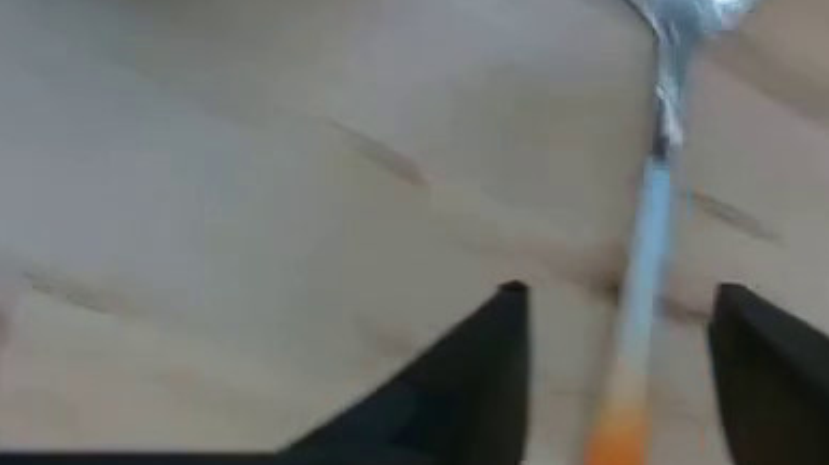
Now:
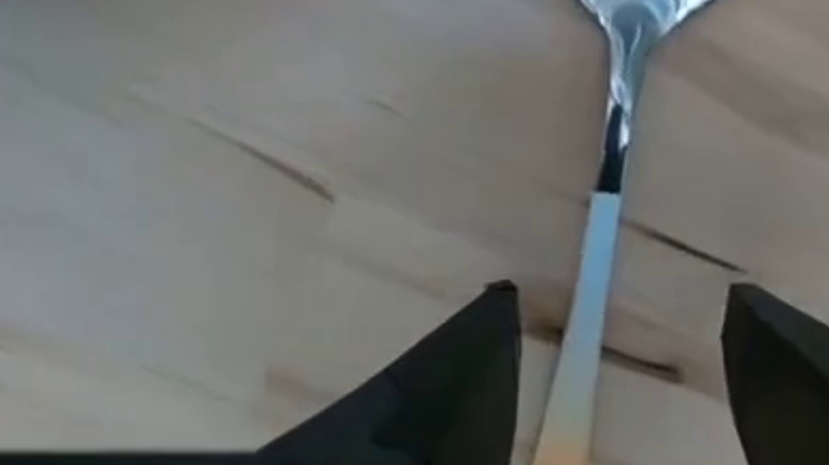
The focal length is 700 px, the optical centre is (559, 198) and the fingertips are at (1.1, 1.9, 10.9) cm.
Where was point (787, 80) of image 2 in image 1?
[813, 70]
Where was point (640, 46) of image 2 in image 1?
[684, 45]
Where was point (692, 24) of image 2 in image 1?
[734, 25]
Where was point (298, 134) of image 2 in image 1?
[393, 129]
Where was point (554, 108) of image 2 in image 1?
[610, 101]
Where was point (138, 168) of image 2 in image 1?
[258, 164]
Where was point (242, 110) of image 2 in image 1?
[345, 110]
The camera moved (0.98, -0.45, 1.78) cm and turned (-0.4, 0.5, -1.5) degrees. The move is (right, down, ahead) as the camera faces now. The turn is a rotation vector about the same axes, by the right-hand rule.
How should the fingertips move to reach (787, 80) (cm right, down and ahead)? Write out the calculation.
Same point in image 1: (813, 70)
Lens distortion: small
Corrected for the turn = (813, 70) rotated by (0.4, -0.5, 1.5) degrees = (810, 72)
Shift in x = 810 − 787 = 23 px
Pixels from centre = 810 − 559 = 251 px
Depth = (focal length × move right − pixels from centre × move ahead) ÷ shift = (700 × 0.98 − 251 × 1.78) ÷ 23 = (686 − 446.78) ÷ 23 = 239.22 ÷ 23 = 10.4 cm
Right of the camera = (x − centre x) × depth ÷ focal length = (787 − 559) × 10.4 ÷ 700 = 3.4 cm
Down from the camera = (y − centre y) × depth ÷ focal length = (80 − 198) × 10.4 ÷ 700 = -1.8 cm
Offset = (right, down, depth) − fingertips = (3.4, -1.8, 10.4) − (1.1, 1.9, 10.9) = (2.3, -3.7, -0.5) cm
Is that point where the fingertips would close? no
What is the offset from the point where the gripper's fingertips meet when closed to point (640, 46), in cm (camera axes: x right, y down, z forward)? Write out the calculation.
Same point in image 1: (684, 45)
Lens distortion: small
Corrected for the turn = (684, 45) rotated by (0.4, -0.5, 1.5) degrees = (682, 43)
Shift in x = 682 − 640 = 42 px
Pixels from centre = 682 − 559 = 123 px
Depth = (focal length × move right − pixels from centre × move ahead) ÷ shift = (700 × 0.98 − 123 × 1.78) ÷ 42 = (686 − 218.94) ÷ 42 = 467.06 ÷ 42 = 11.1 cm
Right of the camera = (x − centre x) × depth ÷ focal length = (640 − 559) × 11.1 ÷ 700 = 1.3 cm
Down from the camera = (y − centre y) × depth ÷ focal length = (46 − 198) × 11.1 ÷ 700 = -2.4 cm
Offset = (right, down, depth) − fingertips = (1.3, -2.4, 11.1) − (1.1, 1.9, 10.9) = (0.2, -4.3, 0.2) cm
Is that point where the fingertips would close? no
